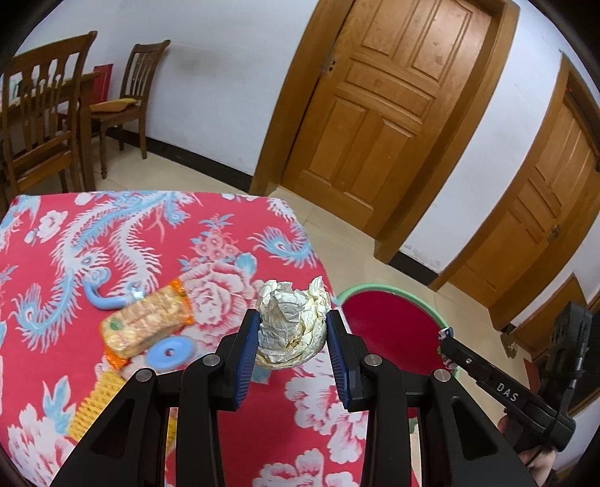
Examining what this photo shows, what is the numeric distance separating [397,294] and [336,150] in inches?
47.87

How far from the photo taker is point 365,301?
39.1 centimetres

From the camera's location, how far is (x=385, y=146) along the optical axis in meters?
1.206

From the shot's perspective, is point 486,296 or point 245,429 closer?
point 245,429

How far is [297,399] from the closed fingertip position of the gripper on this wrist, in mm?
114

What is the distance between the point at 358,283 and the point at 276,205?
2.924 feet

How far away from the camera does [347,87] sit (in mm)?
1086

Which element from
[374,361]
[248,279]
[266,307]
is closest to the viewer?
[374,361]

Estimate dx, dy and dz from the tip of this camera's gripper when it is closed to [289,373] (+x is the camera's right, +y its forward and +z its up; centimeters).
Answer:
(-0.5, 7.5, -7.9)

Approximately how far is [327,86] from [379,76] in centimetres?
32.8

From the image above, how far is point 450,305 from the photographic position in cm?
134.6

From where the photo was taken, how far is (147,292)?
0.209 meters

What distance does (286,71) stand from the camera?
0.920 metres

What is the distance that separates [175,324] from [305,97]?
140.1 cm

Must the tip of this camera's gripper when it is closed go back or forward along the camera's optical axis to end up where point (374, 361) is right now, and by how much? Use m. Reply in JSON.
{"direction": "back", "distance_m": 0.056}

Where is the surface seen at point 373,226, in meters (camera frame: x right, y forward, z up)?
(0.539, 1.522, 0.205)

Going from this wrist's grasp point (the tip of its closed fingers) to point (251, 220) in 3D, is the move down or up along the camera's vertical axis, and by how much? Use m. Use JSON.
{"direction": "up", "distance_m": 0.091}

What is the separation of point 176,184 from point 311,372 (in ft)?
4.703

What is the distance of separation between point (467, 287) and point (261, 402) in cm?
192.5

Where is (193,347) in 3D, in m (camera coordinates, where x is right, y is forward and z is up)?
(-0.094, 0.188, -0.085)

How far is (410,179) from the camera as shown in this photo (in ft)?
4.086

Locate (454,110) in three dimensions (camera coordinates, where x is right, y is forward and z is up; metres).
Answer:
(0.909, 0.880, 0.834)

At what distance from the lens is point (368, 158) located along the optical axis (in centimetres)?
129.4

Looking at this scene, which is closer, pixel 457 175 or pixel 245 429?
pixel 245 429

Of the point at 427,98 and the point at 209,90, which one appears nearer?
the point at 427,98

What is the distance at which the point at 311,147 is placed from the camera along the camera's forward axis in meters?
1.392

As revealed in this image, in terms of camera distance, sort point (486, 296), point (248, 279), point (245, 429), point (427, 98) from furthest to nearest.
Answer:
point (486, 296)
point (427, 98)
point (248, 279)
point (245, 429)
